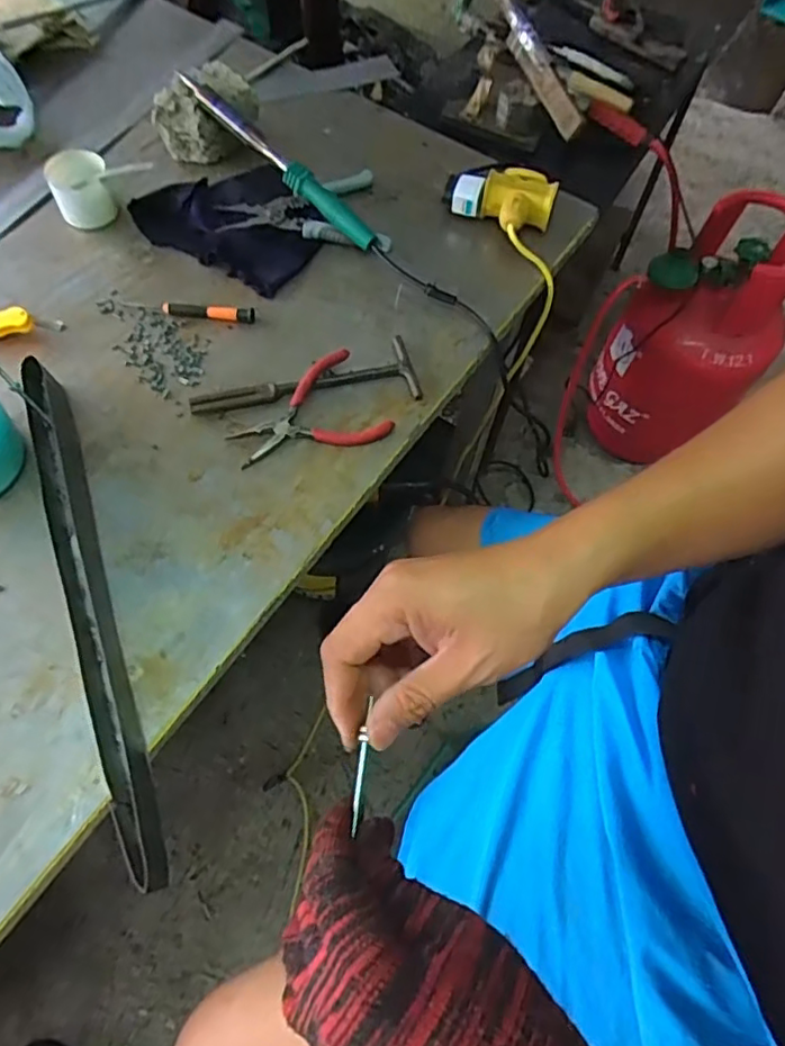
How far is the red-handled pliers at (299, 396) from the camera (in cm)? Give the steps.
Opposite edges: (228, 439), (394, 423)
Actual size parallel to the image plane: about 16.0 cm
Size in the image = sqrt((394 - 228)^2 + (439 - 423)^2) = 167 px
Focal length: about 660 px
Distance from the camera = focal length * actual size / size in the image = 660 * 16.0 / 167 = 63.2 cm
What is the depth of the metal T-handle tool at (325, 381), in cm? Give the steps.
Opposite edges: (189, 400), (420, 385)
Actual size parallel to the image plane: about 23.0 cm
Size in the image = sqrt((420 - 189)^2 + (400 - 385)^2) = 231 px
Distance from the camera = focal length * actual size / size in the image = 660 * 23.0 / 231 = 65.7 cm
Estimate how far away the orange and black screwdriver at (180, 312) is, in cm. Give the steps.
Opposite edges: (123, 305), (255, 317)
Actual size parallel to the image plane: about 14.0 cm
Size in the image = sqrt((255 - 123)^2 + (317 - 305)^2) = 133 px
Distance from the camera = focal length * actual size / size in the image = 660 * 14.0 / 133 = 69.5 cm
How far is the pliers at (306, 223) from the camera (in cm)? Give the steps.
Opposite edges: (221, 211), (372, 174)
Actual size parallel to the image plane: about 18.1 cm
Size in the image = sqrt((372 - 221)^2 + (211 - 174)^2) = 155 px
Distance from the camera = focal length * actual size / size in the image = 660 * 18.1 / 155 = 77.1 cm
